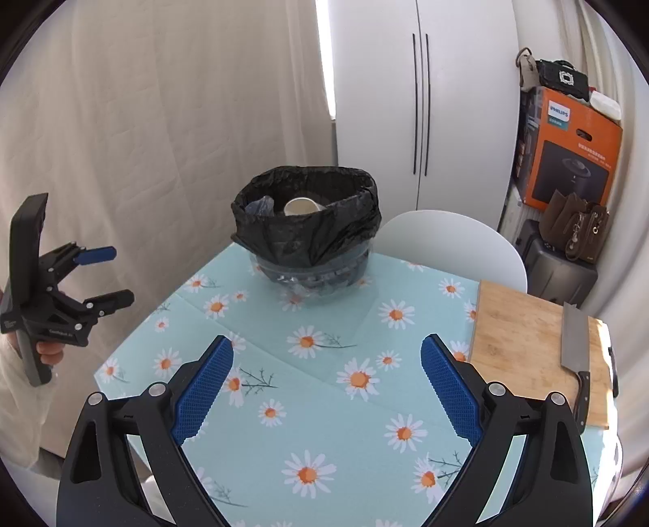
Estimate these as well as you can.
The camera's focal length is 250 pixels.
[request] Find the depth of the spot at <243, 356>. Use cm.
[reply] 37.2cm
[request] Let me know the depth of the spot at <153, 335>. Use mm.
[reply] 407mm
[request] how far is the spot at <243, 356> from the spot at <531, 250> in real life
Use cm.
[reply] 102.9cm
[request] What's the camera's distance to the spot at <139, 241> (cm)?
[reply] 56.3cm
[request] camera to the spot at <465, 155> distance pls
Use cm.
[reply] 102.3cm
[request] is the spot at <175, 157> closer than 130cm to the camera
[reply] yep
